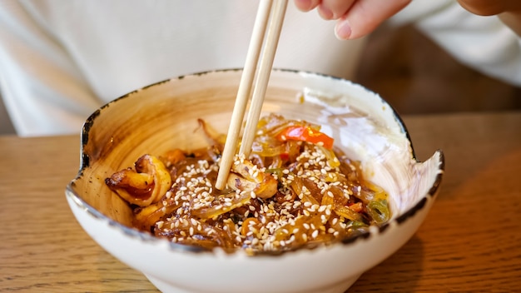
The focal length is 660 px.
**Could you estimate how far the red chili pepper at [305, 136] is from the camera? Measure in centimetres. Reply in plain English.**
The scene depth at the red chili pepper at [305, 136] is 32.3 centimetres.

